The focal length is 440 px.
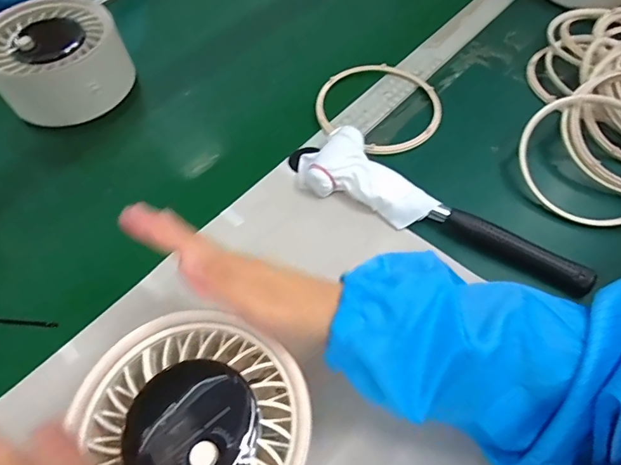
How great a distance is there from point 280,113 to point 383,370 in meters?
0.882

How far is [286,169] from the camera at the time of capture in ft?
1.476

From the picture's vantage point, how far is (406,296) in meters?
0.244

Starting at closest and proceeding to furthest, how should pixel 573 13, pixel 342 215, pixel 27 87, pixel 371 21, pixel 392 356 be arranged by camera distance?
pixel 392 356
pixel 342 215
pixel 27 87
pixel 573 13
pixel 371 21

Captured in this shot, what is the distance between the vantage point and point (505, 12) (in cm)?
57.9

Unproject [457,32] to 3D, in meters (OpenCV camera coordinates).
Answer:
(0.191, -0.259, 0.557)

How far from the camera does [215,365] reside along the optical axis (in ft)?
0.926

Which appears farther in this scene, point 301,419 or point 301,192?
point 301,192

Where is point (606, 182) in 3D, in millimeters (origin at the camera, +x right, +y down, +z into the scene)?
(290, -49, 415)

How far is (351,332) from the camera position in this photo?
9.53 inches

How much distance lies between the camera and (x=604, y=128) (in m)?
0.454

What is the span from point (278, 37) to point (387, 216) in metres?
0.691

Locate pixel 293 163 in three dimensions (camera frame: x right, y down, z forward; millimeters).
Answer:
(-17, -72, 457)

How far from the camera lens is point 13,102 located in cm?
48.9

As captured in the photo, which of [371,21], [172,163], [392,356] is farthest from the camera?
[172,163]

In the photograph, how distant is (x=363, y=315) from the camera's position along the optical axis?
9.64 inches

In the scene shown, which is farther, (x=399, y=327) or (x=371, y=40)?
(x=371, y=40)

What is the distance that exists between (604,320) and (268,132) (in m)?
0.892

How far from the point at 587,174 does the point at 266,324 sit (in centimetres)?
36.5

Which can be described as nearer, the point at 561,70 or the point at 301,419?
the point at 301,419

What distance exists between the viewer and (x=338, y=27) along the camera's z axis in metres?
0.923

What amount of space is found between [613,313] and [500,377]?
0.082 m

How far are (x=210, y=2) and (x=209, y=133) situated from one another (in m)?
0.272
